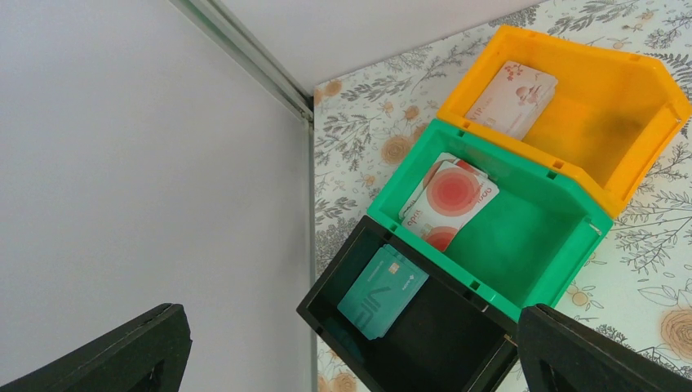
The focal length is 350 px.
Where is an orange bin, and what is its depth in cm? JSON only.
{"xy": [616, 113], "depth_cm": 34.8}
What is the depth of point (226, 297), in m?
0.365
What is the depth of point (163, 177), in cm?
32.9
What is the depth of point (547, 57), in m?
0.349
